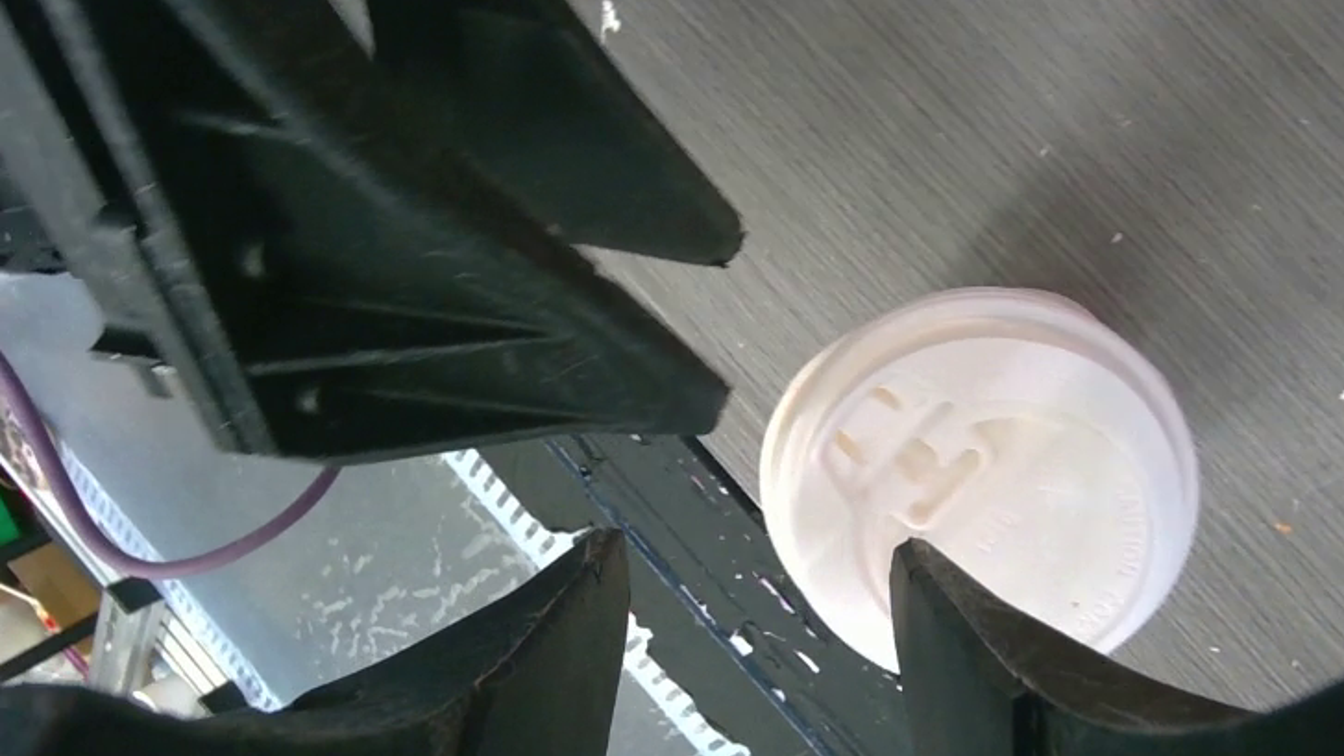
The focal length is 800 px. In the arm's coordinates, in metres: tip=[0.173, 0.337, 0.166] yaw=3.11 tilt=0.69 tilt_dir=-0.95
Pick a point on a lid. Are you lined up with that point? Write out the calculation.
Lid: pixel (977, 431)
Going straight down, the gripper lands at: (806, 507)
Gap right in the image ~ 0.031 m
Gap up in the image ~ 0.017 m
Image right, in the arm's axes = (cos(yaw), sin(yaw)) = (cos(3.11), sin(3.11)) = (-1.000, 0.032)
Image up, in the arm's axes = (-sin(yaw), cos(yaw)) = (-0.032, -1.000)
Move = gap right * image right + gap up * image up = 0.031 * (-1.000, 0.032) + 0.017 * (-0.032, -1.000) = (-0.032, -0.016) m
New position = tip + move = (0.173, 0.337) + (-0.032, -0.016) = (0.141, 0.321) m
Distance to move = sqrt((-0.032)**2 + (-0.016)**2) = 0.036 m
Lined up (within 0.02 m)? 0.036 >= 0.02, so no
